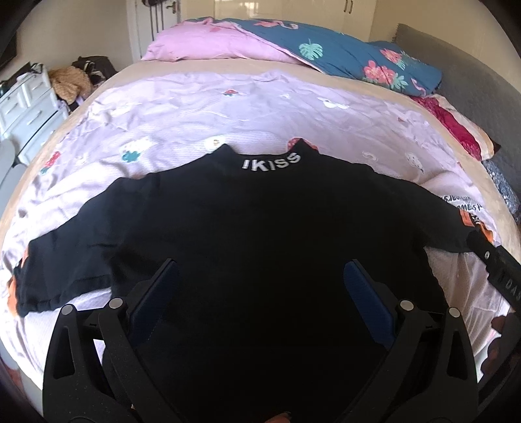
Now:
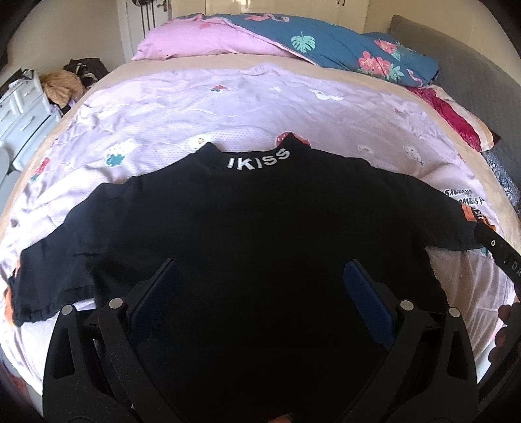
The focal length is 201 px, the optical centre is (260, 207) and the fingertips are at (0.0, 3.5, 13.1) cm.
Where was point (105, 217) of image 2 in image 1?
[122, 211]
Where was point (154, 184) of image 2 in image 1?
[171, 181]
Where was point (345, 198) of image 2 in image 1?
[351, 200]
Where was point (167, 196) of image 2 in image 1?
[185, 193]
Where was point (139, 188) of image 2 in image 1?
[157, 184]
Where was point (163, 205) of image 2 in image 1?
[181, 201]
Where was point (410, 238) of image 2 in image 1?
[411, 241]
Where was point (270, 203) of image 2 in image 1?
[282, 202]
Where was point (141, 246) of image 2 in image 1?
[160, 239]
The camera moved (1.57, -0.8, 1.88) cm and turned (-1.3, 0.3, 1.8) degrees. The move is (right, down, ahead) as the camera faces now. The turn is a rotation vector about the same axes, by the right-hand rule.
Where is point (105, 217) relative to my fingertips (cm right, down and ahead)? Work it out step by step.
Match in image 1: (122, 211)
Lens distortion: too large to triangulate
Estimated depth ≈ 20.0 cm
Right of the camera ≈ -19.7 cm
Down from the camera ≈ 1.4 cm
From the fingertips = (right, down, depth) − fingertips = (-19.7, 1.4, 20.0) − (0.0, 3.5, 13.1) = (-19.7, -2.1, 6.9) cm
Between the fingers? no
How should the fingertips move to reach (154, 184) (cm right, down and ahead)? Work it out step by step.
Match in image 1: (171, 181)
Lens distortion: too large to triangulate
Estimated depth ≈ 24.7 cm
Right of the camera ≈ -14.5 cm
Down from the camera ≈ -3.1 cm
From the fingertips = (right, down, depth) − fingertips = (-14.5, -3.1, 24.7) − (0.0, 3.5, 13.1) = (-14.5, -6.6, 11.6) cm
Between the fingers? no
